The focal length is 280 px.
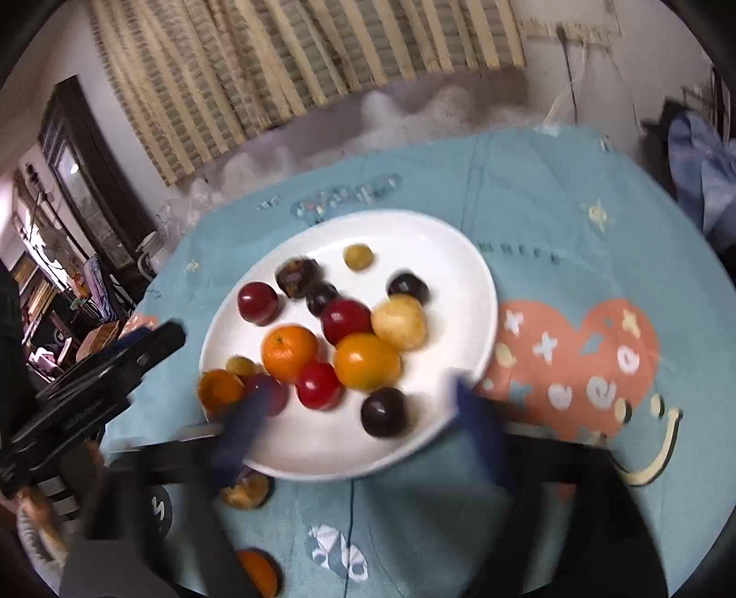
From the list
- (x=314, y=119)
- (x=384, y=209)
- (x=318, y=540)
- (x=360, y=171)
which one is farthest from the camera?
(x=314, y=119)

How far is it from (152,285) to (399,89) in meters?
0.882

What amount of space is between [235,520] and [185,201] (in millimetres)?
1250

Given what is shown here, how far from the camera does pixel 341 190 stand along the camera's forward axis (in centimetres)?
40.7

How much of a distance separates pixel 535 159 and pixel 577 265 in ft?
0.679

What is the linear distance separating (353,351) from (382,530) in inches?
4.51

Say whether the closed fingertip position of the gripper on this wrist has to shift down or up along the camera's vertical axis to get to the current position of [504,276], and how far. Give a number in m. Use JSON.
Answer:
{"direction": "up", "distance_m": 0.056}

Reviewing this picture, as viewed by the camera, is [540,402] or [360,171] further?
[360,171]

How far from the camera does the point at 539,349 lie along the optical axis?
159mm

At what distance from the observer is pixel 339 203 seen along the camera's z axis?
14.85 inches

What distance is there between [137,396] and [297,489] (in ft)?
0.941

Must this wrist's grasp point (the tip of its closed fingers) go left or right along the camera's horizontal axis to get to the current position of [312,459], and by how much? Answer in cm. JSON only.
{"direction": "left", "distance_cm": 3.4}

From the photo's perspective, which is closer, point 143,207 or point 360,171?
point 360,171

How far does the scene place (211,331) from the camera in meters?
0.252

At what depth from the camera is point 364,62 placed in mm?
631

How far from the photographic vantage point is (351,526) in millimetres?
131

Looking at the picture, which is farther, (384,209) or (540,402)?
(384,209)

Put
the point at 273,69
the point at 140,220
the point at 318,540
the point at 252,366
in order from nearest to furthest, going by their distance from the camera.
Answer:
the point at 318,540, the point at 252,366, the point at 273,69, the point at 140,220

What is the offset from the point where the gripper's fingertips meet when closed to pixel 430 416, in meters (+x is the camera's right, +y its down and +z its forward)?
(0.036, 0.028, 0.017)

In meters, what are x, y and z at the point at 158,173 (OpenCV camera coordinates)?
(-1.028, -0.636, 1.027)

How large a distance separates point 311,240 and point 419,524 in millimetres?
280

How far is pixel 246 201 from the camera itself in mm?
566

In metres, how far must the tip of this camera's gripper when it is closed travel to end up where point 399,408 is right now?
0.036

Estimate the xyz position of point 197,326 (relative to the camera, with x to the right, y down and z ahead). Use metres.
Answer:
(-0.218, 0.034, 0.322)

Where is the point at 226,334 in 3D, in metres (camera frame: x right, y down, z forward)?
(-0.139, 0.034, 0.259)

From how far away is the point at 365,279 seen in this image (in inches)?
10.37

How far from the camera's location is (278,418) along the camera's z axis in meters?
0.196
